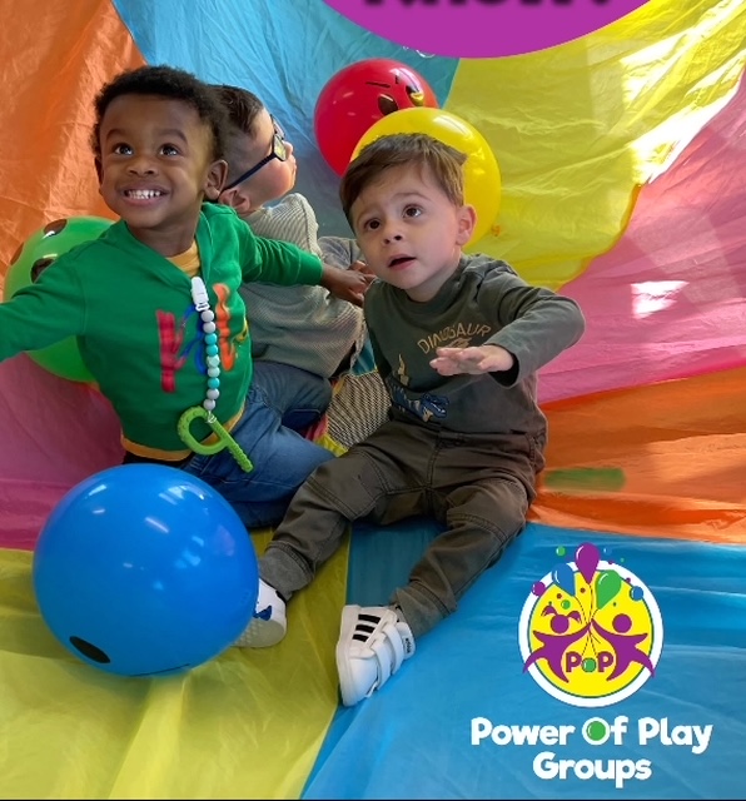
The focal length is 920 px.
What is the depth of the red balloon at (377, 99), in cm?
199.5
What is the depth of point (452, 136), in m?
1.735
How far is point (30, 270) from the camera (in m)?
1.429
